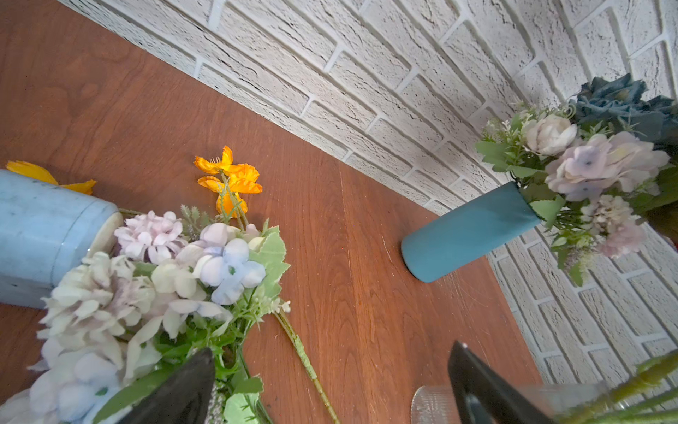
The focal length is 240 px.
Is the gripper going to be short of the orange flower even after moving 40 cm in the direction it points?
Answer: no
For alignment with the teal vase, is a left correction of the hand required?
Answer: no
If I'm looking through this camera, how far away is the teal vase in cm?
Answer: 39.0 cm
